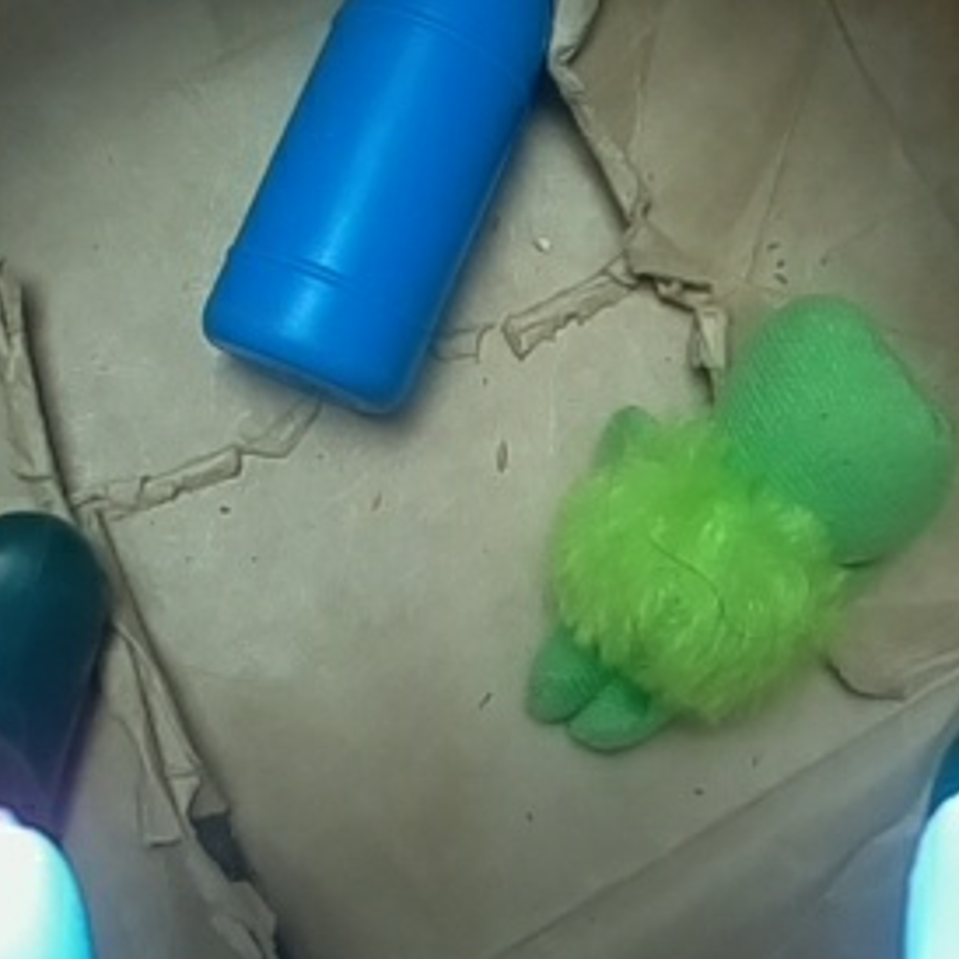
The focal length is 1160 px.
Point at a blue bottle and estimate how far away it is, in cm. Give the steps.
Pixel: (397, 134)
Edge pixels: (334, 28), (526, 114)
Size in the image = √((526 - 334)² + (114 - 28)²) = 210 px
True size ≈ 3.2 cm
Distance from the camera = focal length × true size / size in the image = 1160 × 3.2 / 210 = 17.7 cm
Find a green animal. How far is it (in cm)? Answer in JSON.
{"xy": [743, 530], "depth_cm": 16.1}
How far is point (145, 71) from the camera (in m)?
0.194
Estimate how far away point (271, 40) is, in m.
0.196
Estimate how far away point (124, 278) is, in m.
0.192
